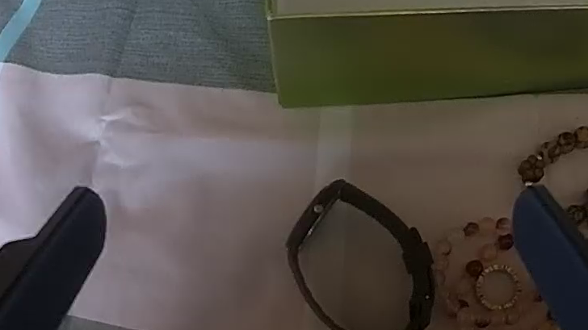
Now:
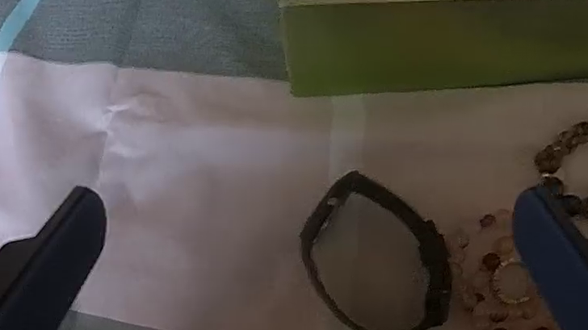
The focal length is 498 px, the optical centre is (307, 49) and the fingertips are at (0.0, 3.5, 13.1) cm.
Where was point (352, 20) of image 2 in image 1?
[339, 33]
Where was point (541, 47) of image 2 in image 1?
[525, 59]
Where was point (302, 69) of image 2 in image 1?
[289, 81]
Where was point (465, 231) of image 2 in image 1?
[449, 239]
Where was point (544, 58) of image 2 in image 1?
[528, 70]
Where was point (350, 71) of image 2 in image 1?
[336, 83]
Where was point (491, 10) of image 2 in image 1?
[476, 23]
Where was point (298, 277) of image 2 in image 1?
[286, 283]
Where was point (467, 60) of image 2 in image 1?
[450, 73]
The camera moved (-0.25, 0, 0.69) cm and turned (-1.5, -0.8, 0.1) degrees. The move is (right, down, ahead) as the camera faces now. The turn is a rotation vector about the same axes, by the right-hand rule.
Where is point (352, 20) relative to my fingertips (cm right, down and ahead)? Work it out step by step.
Same point in image 1: (339, 33)
Lens distortion: small
Without the rotation = (339, 33) rotated by (1.5, 0.8, -0.1) degrees = (346, 20)
Disparity in x = 346 - 352 = -6 px, too small to triangulate
Depth by eye ≈ 19.4 cm
Right of the camera = (x - centre x) * depth / focal length = (352 - 307) * 19.4 / 498 = 1.8 cm
Down from the camera = (y - centre y) * depth / focal length = (20 - 49) * 19.4 / 498 = -1.1 cm
From the fingertips = (right, down, depth) - fingertips = (1.8, -1.1, 19.4) - (0.0, 3.5, 13.1) = (1.8, -4.6, 6.3) cm
Is that point where the fingertips would close? no
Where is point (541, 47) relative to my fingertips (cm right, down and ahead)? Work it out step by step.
Same point in image 1: (525, 59)
Lens distortion: too large to triangulate
Depth by eye ≈ 21.4 cm
Right of the camera ≈ 10.9 cm
Down from the camera ≈ -0.1 cm
From the fingertips = (right, down, depth) - fingertips = (10.9, -0.1, 21.4) - (0.0, 3.5, 13.1) = (10.9, -3.6, 8.3) cm
Is that point where the fingertips would close? no
